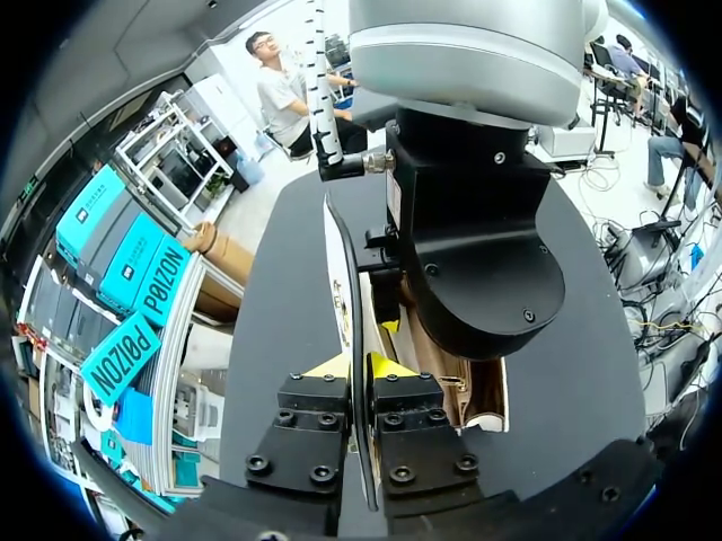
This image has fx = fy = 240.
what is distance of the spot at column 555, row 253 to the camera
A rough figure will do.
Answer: 27 centimetres
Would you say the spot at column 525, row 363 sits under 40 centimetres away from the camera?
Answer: Yes
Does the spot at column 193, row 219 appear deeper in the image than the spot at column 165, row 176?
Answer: Yes
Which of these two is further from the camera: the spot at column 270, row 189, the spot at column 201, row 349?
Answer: The spot at column 270, row 189
